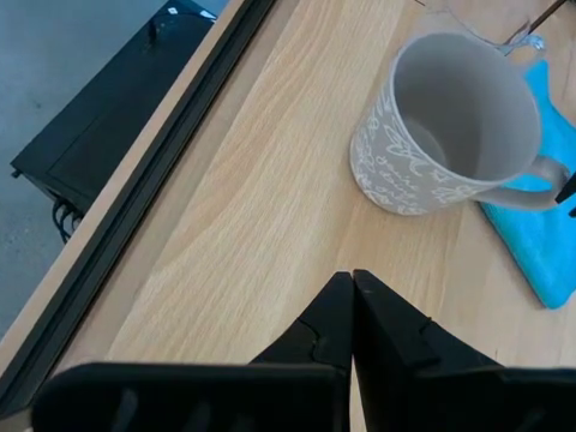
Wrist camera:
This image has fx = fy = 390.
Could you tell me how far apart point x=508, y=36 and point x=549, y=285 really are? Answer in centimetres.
about 29.9 cm
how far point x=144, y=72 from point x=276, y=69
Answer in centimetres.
about 52.5 cm
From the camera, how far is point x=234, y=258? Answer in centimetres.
about 26.4 cm
